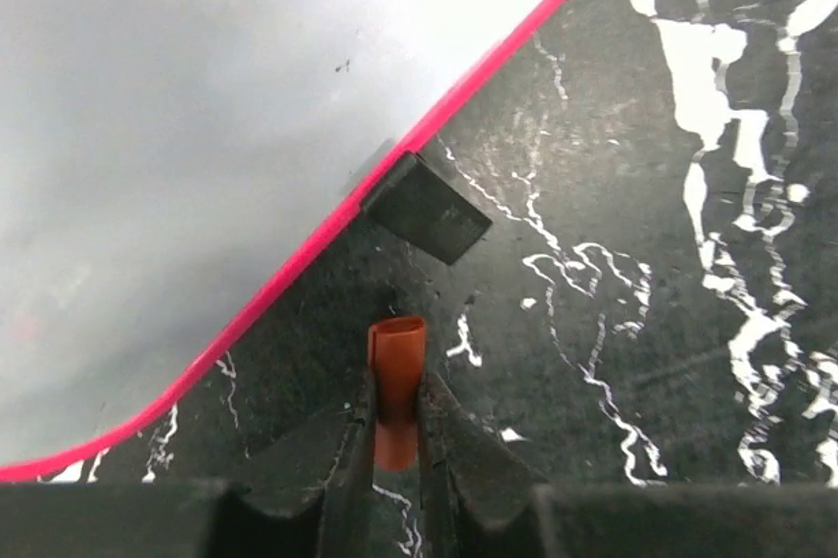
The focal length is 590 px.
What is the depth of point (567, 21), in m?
0.125
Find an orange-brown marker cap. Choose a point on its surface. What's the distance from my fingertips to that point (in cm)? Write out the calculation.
Where the fingertips would meet: pixel (394, 383), depth ≈ 14.9 cm
Orange-brown marker cap: pixel (396, 334), depth ≈ 13.4 cm
Ahead = object depth - fingertip depth = 13.4 - 14.9 = -1.5 cm
Right of the fingertips ≈ 0.1 cm
Down from the fingertips ≈ -1.3 cm
Distance = √(ahead² + right² + down²) = √((-1.5)² + 0.1² + (-1.3)²) = 2.0 cm
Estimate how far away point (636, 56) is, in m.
0.129
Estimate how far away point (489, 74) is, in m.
0.129
